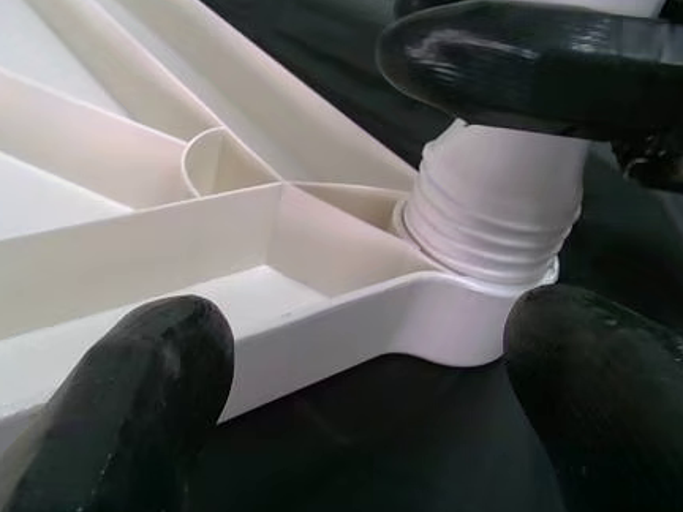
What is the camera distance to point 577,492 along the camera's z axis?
0.262 ft

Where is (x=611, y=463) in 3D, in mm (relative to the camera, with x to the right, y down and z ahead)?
(30, 23, 72)

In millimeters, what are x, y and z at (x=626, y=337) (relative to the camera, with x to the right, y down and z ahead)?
(33, 9, 76)

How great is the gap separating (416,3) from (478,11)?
0.06m

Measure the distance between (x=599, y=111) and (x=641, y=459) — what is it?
8.5 cm

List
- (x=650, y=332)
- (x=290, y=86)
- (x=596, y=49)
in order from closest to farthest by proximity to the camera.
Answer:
(x=650, y=332) < (x=596, y=49) < (x=290, y=86)

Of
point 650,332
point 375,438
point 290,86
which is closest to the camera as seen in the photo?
point 650,332

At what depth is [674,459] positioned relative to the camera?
0.06 metres

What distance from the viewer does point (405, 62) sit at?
136 millimetres

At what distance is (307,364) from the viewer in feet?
0.54

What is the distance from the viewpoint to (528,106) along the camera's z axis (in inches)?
5.23

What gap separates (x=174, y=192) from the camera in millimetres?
199

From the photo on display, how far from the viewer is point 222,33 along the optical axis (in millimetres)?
276

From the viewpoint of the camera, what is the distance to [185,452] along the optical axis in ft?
0.26

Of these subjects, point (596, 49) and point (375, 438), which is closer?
point (596, 49)

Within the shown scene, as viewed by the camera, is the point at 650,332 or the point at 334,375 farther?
the point at 334,375

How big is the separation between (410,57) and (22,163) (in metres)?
0.14

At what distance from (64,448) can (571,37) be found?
0.12 m

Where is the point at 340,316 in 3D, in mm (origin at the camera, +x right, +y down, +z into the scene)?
(0, 15, 160)

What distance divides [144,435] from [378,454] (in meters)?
0.11

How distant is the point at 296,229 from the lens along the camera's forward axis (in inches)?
7.46

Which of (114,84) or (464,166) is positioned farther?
(114,84)

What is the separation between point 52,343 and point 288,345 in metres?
0.06
